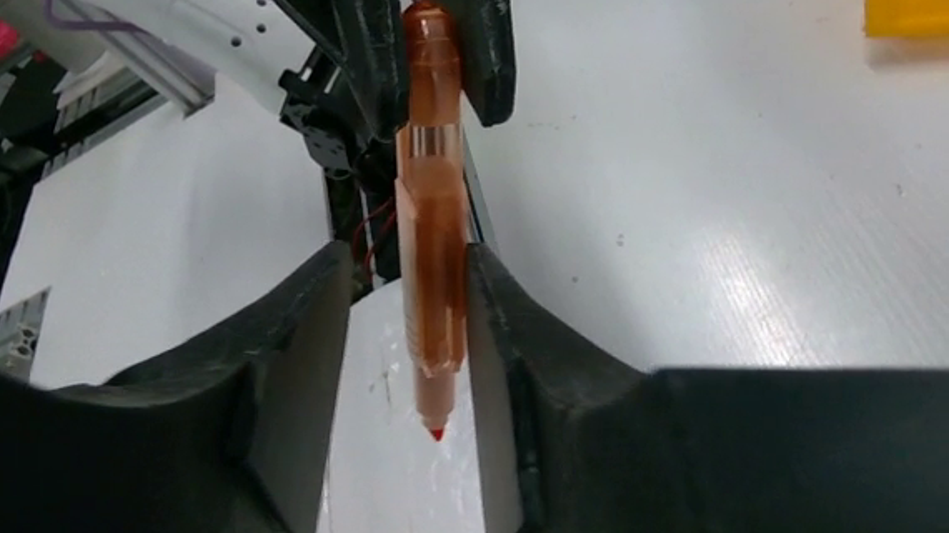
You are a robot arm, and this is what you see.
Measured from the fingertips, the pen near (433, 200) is 2 cm away.
